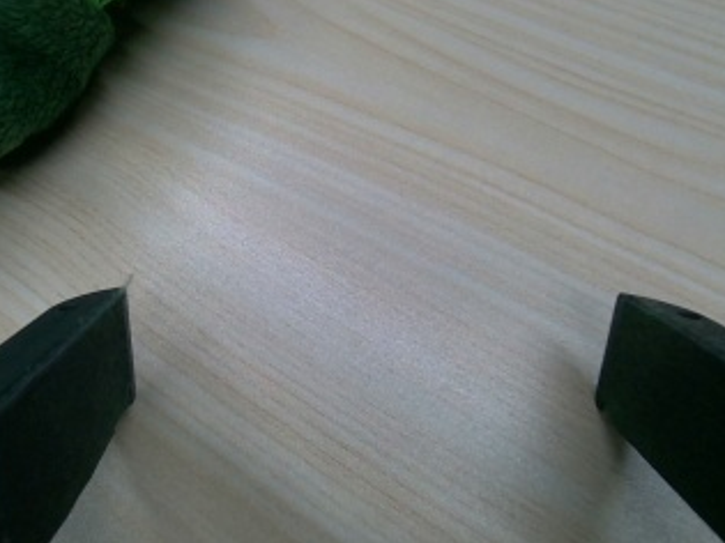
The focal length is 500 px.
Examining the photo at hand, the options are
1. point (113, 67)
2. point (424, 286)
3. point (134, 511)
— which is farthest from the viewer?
point (113, 67)

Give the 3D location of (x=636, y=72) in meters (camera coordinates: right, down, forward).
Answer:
(0.076, -0.056, 0.146)

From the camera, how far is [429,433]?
0.316ft

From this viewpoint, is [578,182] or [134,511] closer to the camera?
[134,511]

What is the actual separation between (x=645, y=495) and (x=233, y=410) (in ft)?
0.25

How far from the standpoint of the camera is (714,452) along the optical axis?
0.07 meters

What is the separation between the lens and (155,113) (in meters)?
0.13

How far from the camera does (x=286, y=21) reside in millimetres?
147

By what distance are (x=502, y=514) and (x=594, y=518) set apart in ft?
0.05

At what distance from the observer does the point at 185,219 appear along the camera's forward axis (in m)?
0.11

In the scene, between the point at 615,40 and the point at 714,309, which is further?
the point at 615,40

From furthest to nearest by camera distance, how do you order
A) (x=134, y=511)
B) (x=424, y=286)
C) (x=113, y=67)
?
1. (x=113, y=67)
2. (x=424, y=286)
3. (x=134, y=511)

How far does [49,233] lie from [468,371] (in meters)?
0.10

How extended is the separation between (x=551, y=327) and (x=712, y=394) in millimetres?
41

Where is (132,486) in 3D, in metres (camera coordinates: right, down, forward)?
(-0.042, 0.039, 0.087)

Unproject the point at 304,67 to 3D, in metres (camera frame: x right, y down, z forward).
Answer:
(-0.016, -0.057, 0.139)

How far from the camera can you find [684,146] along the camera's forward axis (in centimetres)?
13.5

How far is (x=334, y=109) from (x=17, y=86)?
75 mm

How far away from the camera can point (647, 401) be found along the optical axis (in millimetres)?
79

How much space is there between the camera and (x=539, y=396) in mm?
101

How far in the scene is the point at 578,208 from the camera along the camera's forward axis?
12.3cm

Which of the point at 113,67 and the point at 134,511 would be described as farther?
the point at 113,67
